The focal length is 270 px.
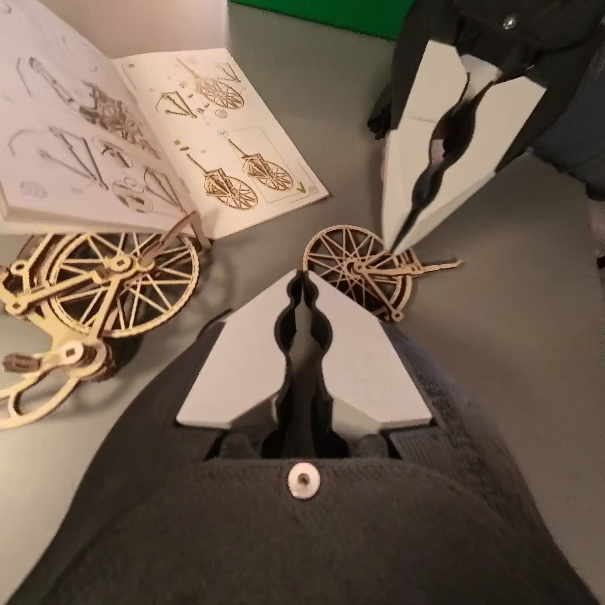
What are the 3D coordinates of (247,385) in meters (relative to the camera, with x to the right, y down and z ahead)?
(-0.015, 0.023, 0.074)

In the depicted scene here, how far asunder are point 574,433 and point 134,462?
244mm

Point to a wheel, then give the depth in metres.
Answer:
(120, 278), 0.126 metres

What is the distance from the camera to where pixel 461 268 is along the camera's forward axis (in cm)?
19.6

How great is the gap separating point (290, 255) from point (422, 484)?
14.0 cm

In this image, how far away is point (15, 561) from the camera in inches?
4.05

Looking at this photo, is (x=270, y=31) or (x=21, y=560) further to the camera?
(x=270, y=31)

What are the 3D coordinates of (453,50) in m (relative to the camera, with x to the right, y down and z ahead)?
(0.073, -0.123, 0.126)

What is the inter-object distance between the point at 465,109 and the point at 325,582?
21.4 cm

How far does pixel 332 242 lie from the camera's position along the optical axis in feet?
0.57

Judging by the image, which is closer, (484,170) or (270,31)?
(484,170)

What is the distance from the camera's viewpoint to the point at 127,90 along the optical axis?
18.3 cm

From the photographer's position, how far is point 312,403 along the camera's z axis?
0.14 metres

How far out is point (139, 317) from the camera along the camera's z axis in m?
0.14

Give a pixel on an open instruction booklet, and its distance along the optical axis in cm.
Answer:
(196, 120), 18.9 cm

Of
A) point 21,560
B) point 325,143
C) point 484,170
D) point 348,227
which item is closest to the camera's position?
point 21,560

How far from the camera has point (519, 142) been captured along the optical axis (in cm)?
13.1

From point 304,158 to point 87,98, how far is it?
129 mm

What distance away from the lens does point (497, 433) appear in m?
0.16
